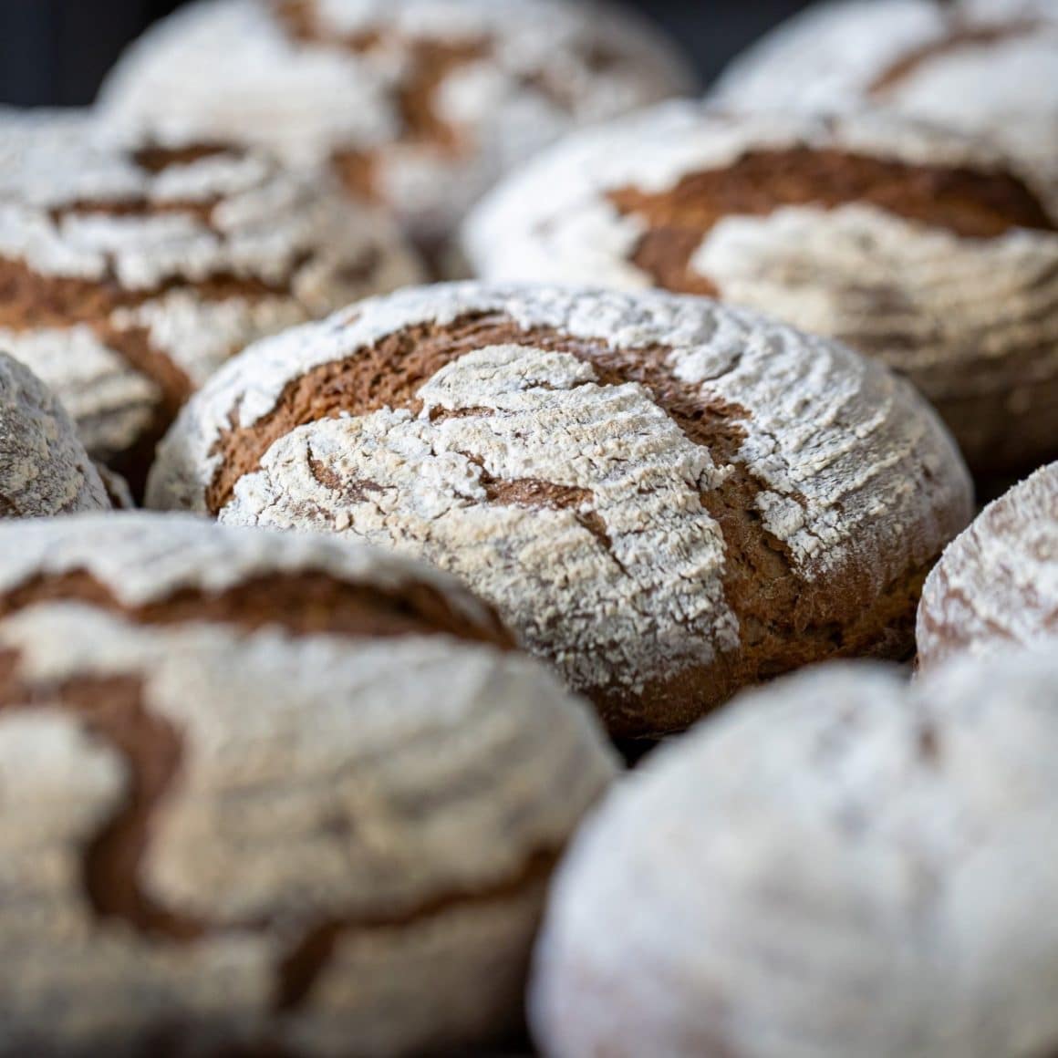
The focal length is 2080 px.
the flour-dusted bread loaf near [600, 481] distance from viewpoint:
57.4 centimeters
